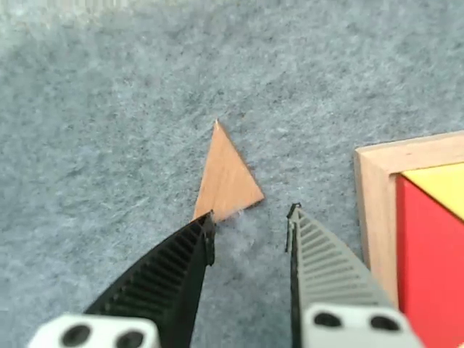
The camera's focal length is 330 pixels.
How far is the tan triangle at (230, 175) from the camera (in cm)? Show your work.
Actual size ≈ 2.1 cm
Edge pixels: (205, 169), (255, 181)
Apparent size = √((255 − 205)² + (181 − 169)²) = 51 px
Distance from the camera = focal length × actual size / apparent size = 330 × 2.1 / 51 = 13.6 cm
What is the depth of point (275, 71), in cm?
11.7
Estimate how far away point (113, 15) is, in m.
0.115
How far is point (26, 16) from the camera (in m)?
0.117
